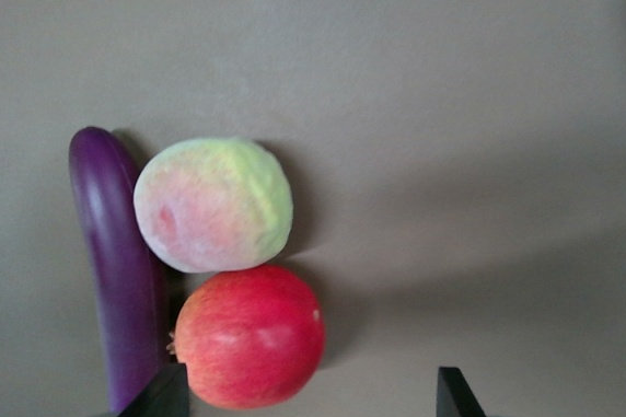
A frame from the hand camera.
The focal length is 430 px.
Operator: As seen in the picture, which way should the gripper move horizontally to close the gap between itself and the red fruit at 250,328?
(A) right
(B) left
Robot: (B) left
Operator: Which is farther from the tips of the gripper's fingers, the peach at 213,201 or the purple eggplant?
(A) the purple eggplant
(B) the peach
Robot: (A) the purple eggplant
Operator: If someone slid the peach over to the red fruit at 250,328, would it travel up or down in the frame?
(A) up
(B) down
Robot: (B) down
